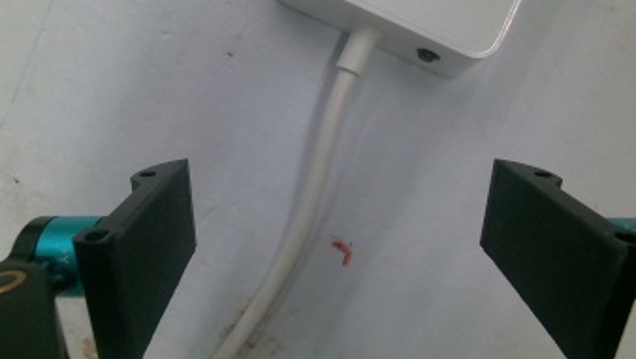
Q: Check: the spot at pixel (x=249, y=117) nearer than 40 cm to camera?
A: yes
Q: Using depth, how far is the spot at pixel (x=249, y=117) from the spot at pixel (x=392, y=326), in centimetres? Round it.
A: about 11 cm
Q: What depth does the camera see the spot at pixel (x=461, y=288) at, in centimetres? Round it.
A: about 17 cm
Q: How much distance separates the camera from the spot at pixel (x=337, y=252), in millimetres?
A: about 171 mm
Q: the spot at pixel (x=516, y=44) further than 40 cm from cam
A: no
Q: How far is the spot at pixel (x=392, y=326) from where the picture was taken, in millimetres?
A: about 173 mm
